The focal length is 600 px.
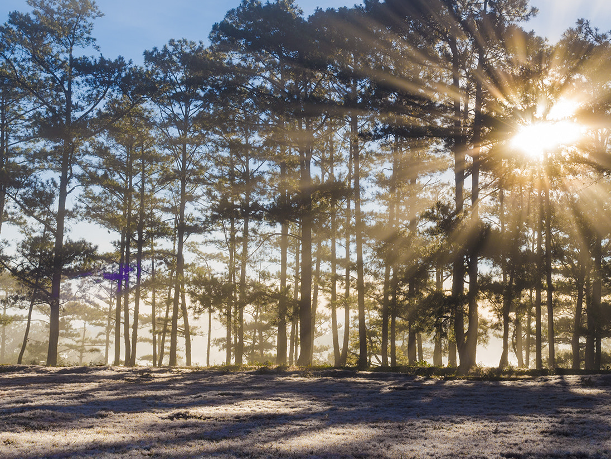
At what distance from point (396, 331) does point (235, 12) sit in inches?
1005

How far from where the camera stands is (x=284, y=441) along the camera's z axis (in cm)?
966

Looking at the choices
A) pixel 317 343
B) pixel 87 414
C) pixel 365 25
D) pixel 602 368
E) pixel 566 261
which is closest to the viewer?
pixel 87 414

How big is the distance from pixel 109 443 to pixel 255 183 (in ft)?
84.4

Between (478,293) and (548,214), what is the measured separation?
4.69 metres

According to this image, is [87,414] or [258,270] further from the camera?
[258,270]

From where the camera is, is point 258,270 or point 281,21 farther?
point 258,270

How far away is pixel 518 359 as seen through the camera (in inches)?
1815

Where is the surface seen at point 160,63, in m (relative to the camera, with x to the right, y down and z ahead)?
(-7.84, -9.16, 33.73)

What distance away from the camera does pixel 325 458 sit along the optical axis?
327 inches

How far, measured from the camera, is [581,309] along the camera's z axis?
3167 centimetres

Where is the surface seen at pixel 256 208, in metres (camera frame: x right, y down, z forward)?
(-2.20, -1.06, 28.82)

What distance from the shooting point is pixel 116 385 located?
21.4m

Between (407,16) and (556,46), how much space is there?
6323mm

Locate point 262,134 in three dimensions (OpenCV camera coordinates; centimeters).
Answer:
(-215, -501, 3185)

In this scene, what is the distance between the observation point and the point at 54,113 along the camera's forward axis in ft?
110

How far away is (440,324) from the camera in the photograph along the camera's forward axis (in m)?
24.1

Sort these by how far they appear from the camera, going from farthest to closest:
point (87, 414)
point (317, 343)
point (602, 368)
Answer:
1. point (317, 343)
2. point (602, 368)
3. point (87, 414)

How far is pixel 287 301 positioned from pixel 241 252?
8.00 meters

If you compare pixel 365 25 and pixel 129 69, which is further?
pixel 129 69

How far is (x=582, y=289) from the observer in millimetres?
31445

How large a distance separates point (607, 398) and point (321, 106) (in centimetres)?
1681

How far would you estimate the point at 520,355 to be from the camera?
48.4 metres
